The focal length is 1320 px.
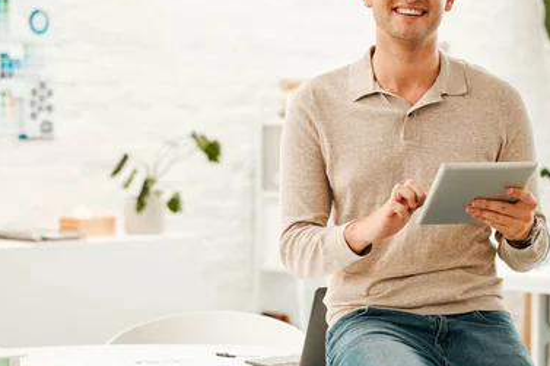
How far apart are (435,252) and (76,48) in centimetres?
357

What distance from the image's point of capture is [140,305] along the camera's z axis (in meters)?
5.47

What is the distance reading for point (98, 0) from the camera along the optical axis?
594cm

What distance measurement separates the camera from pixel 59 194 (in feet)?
19.0

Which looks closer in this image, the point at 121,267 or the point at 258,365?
the point at 258,365

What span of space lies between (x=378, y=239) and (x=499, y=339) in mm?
300

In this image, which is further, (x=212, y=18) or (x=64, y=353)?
(x=212, y=18)

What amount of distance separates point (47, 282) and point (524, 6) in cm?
374

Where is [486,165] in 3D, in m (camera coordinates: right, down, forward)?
(0.36, -0.03, 2.23)

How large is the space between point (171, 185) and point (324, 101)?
11.8 feet

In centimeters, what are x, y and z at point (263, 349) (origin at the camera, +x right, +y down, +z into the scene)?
(-3, 37, 292)

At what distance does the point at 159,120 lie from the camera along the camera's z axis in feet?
20.3

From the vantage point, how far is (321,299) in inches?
104

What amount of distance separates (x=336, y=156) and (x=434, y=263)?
0.98ft

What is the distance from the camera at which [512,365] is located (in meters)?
2.42

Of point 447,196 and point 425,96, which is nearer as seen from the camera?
point 447,196

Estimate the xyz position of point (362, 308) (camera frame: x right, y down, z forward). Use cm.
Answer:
(17, 24, 256)

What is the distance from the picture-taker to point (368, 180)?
2.63 meters

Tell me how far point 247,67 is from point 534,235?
4.13m

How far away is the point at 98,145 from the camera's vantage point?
5.95 m

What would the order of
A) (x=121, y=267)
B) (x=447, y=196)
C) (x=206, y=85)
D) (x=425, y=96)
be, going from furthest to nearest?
(x=206, y=85) > (x=121, y=267) > (x=425, y=96) > (x=447, y=196)

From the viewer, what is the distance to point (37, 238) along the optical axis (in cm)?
514

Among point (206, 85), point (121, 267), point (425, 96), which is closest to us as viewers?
point (425, 96)
